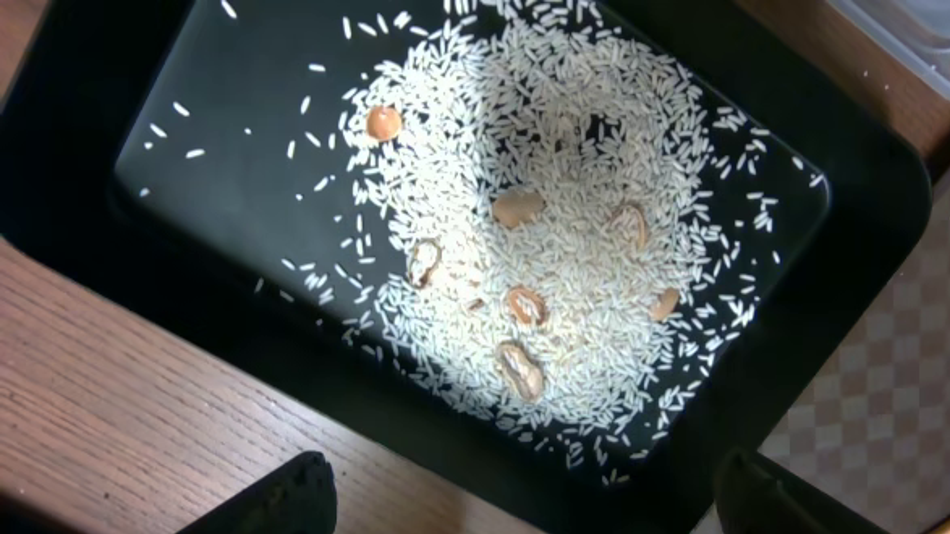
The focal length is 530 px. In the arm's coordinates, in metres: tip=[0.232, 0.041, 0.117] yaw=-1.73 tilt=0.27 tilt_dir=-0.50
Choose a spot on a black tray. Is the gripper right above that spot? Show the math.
Black tray: pixel (70, 224)
Where the gripper would land: (493, 314)
Offset right in the picture ≈ -0.147 m
Offset up in the picture ≈ 0.038 m
Picture right, in the arm's axes = (cos(yaw), sin(yaw)) = (cos(-1.73), sin(-1.73)) = (-0.159, -0.987)
Picture up, in the arm's axes = (-sin(yaw), cos(yaw)) = (0.987, -0.159)
Move = offset right × picture right + offset up × picture up = -0.147 × (-0.159, -0.987) + 0.038 × (0.987, -0.159) = (0.061, 0.139) m
Target = tip + move = (0.232, 0.041) + (0.061, 0.139) = (0.293, 0.180) m
Length of the move = √(0.061² + 0.139²) = 0.152 m
Lined up (within 0.02 m)? 0.152 ≥ 0.02, so no
